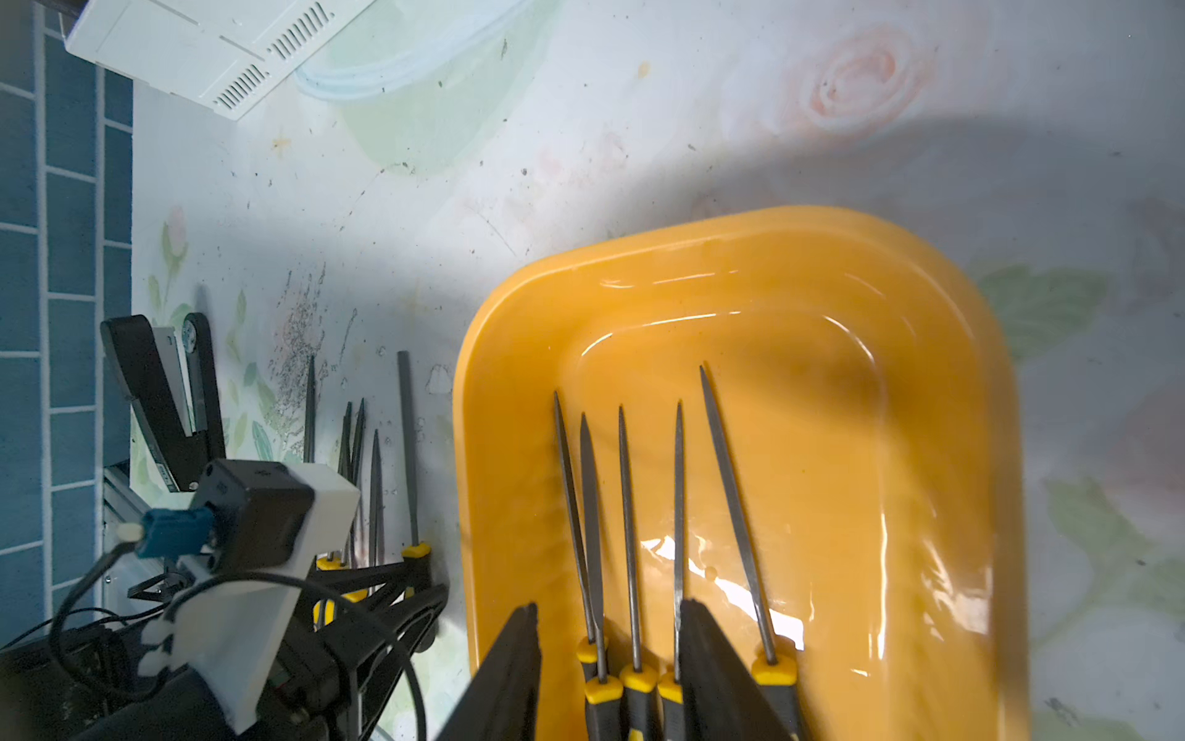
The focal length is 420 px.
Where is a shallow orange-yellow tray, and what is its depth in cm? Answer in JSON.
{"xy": [841, 330], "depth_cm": 15.7}
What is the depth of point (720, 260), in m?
0.134
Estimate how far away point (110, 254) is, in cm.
49.4
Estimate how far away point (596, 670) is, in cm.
20.1
